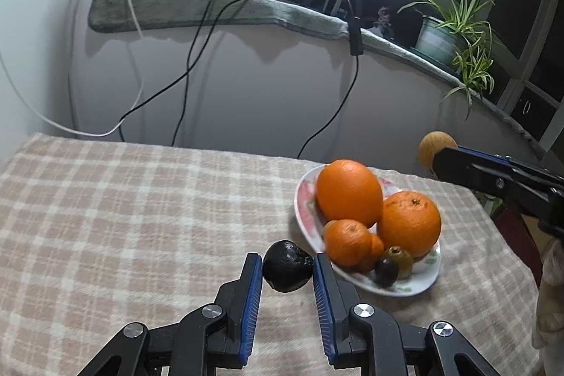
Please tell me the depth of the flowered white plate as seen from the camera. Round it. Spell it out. Twenty-four centimetres.
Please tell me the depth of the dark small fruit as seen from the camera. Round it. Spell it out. Twenty-one centimetres.
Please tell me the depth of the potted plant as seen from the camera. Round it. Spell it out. Forty-three centimetres.
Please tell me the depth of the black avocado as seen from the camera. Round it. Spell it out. Twelve centimetres.
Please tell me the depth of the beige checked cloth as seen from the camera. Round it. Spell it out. Twenty-one centimetres.
